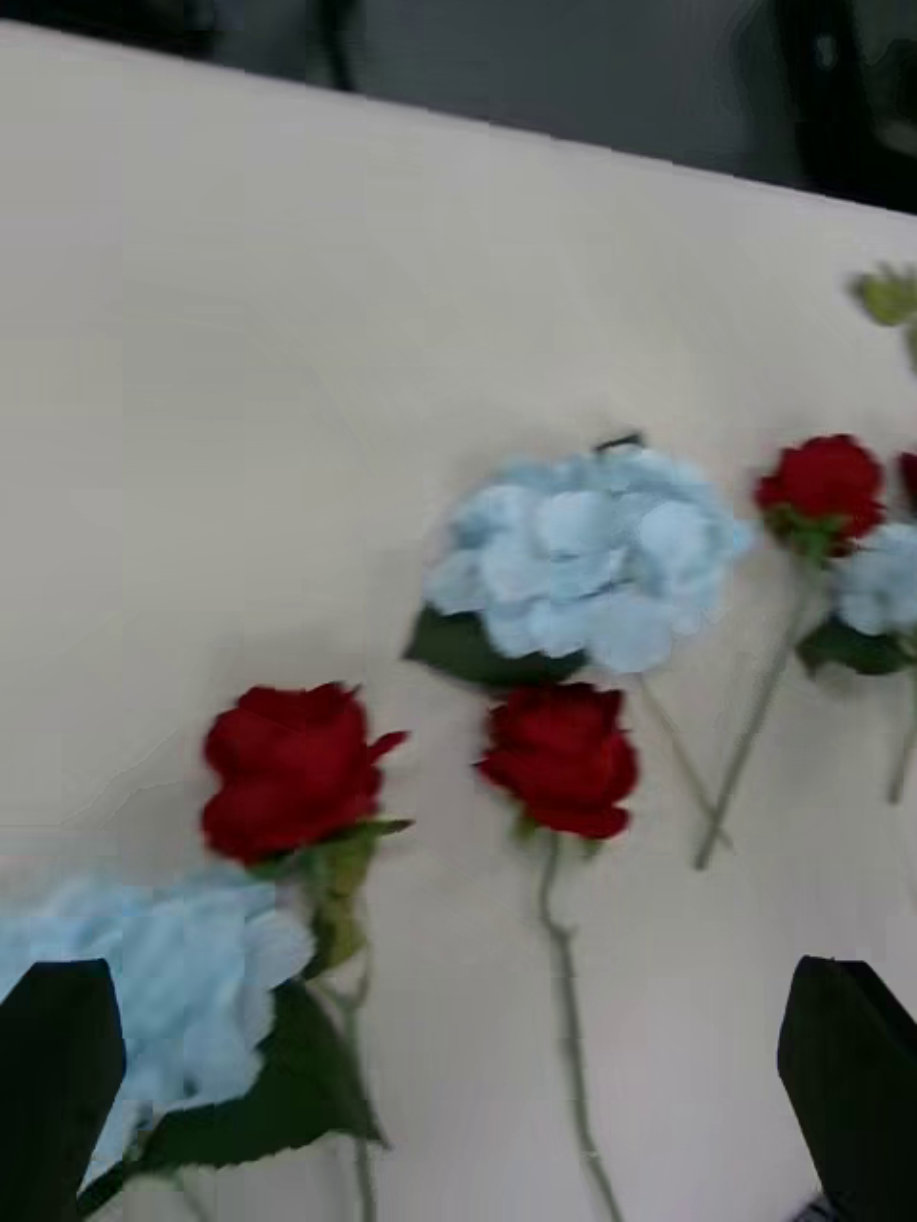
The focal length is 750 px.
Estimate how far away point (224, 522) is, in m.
0.35
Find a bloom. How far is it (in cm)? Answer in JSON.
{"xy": [879, 583], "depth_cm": 51.5}
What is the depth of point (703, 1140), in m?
0.45
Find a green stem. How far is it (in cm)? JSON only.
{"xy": [562, 940], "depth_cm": 41.9}
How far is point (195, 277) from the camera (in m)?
0.36
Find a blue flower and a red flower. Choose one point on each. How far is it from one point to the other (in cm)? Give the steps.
Blue flower: at (621, 558), depth ≈ 36.5 cm
Red flower: at (574, 757), depth ≈ 36.5 cm
Gap across the image ≈ 10.0 cm
Depth gap = 36.5 − 36.5 = 0.0 cm
Straight-line distance = √(gap across the image² + depth gap²) = √(10.0² + 0.0²) = 10.0 cm
